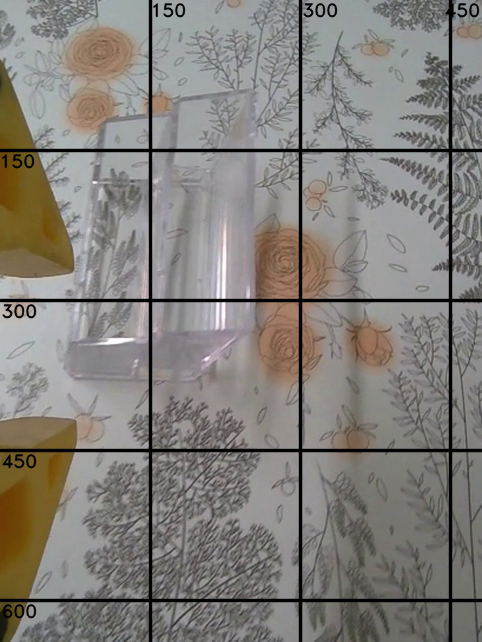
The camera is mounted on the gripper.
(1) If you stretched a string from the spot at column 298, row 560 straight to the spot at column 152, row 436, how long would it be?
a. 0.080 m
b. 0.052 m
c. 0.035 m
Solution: a. 0.080 m
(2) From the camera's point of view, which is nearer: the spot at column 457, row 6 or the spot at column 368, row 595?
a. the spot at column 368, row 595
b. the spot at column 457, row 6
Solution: a. the spot at column 368, row 595
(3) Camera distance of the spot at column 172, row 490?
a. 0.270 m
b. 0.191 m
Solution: b. 0.191 m
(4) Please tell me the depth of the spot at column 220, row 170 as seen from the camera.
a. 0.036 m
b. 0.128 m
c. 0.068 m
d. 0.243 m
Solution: d. 0.243 m
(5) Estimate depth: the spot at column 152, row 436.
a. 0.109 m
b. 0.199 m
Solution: b. 0.199 m
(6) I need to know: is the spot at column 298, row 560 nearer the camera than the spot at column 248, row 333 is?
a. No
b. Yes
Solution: b. Yes
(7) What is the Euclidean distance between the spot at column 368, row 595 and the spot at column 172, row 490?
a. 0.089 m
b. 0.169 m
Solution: a. 0.089 m
